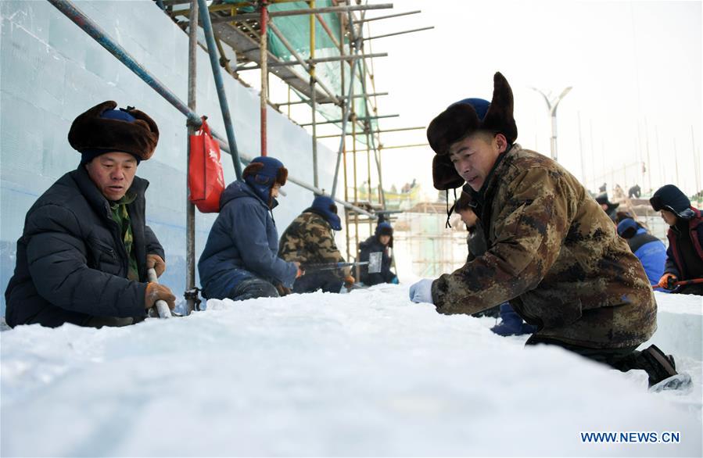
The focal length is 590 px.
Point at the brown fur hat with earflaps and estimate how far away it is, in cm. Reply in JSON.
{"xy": [468, 125], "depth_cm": 166.6}
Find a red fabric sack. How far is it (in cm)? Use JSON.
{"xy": [205, 170], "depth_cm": 257.1}
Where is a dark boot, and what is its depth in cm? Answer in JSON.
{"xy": [657, 365], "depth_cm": 161.5}
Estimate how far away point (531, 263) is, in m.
1.42
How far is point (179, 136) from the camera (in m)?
3.56
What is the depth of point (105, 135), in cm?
173.0
